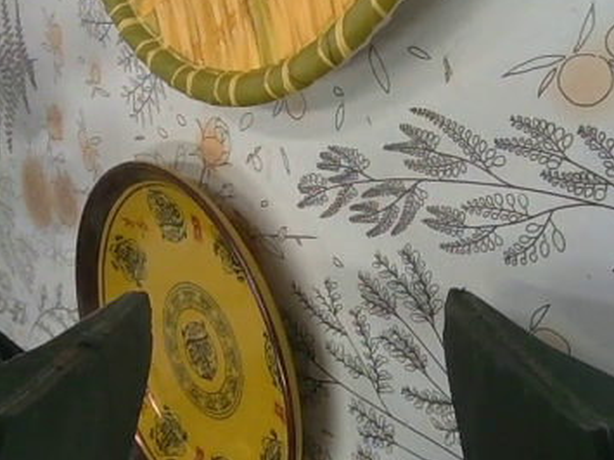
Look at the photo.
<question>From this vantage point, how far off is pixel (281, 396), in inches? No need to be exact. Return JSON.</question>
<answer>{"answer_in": 9}</answer>
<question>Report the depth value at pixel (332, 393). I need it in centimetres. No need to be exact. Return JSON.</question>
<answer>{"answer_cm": 22}</answer>
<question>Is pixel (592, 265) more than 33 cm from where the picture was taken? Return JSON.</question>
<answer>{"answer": false}</answer>
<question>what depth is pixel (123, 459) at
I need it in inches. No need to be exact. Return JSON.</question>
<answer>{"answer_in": 5}</answer>
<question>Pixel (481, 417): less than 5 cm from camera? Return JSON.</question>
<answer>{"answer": false}</answer>
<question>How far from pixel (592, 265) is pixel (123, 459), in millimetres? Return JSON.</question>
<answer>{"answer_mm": 102}</answer>
